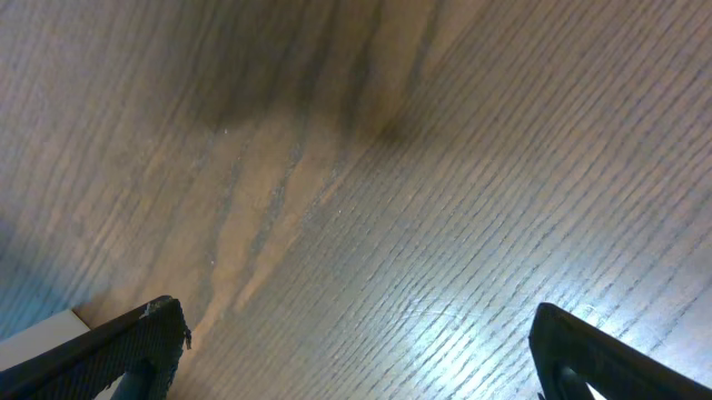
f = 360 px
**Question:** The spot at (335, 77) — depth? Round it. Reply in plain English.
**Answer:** Its depth is about 0.17 metres.

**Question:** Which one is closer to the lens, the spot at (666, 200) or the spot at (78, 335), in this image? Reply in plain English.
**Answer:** Going with the spot at (666, 200).

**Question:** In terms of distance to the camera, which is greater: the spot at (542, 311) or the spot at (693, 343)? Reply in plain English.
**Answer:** The spot at (693, 343) is further.

